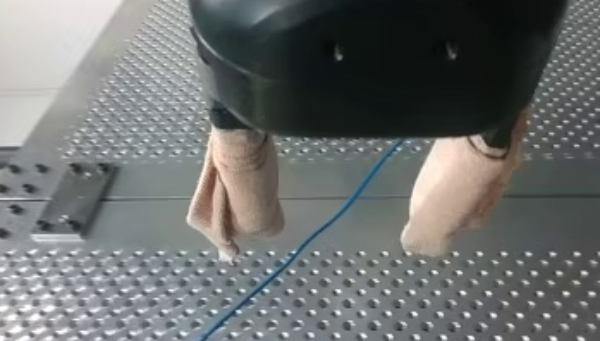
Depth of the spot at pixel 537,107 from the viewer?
594 mm.
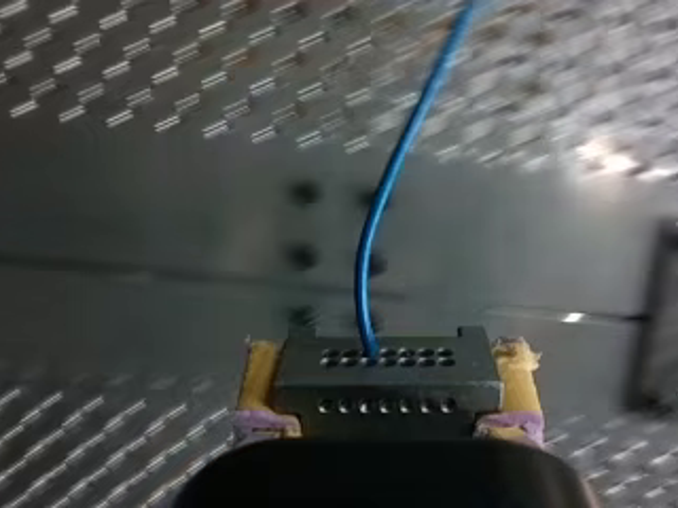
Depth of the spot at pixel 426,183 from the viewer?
289 mm.
